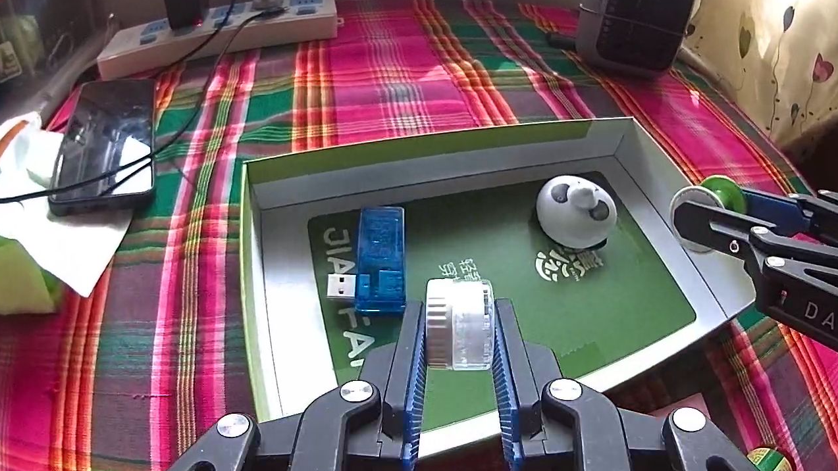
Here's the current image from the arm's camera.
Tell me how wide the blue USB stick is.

0.021 m

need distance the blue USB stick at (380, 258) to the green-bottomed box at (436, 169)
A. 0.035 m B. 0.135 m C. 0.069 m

C

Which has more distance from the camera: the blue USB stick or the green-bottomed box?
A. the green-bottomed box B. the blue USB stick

A

